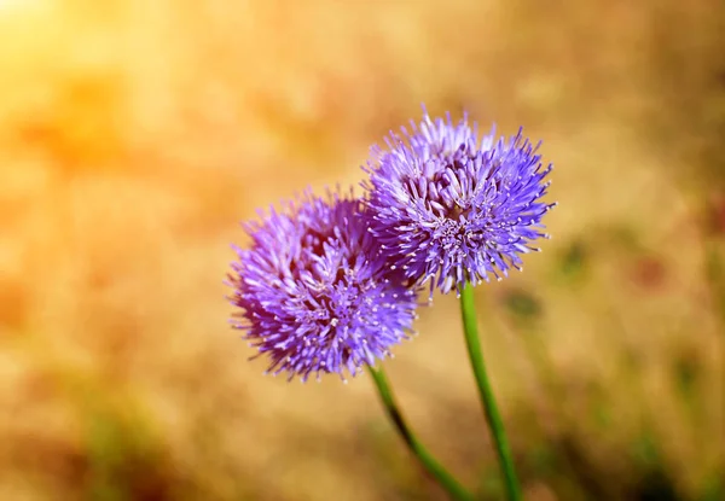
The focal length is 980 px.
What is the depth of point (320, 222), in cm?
16.6
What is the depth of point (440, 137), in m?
0.162
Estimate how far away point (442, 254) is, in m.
0.151
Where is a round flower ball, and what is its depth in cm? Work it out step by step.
Location: (456, 203)
Endpoints: (369, 193), (547, 210)
Apparent size = √((547 − 369)² + (210 − 193)²) = 179 px
Real size ≈ 2.8 cm
Distance from the camera = focal length × real size ÷ apparent size = 980 × 2.8 ÷ 179 = 15.3 cm
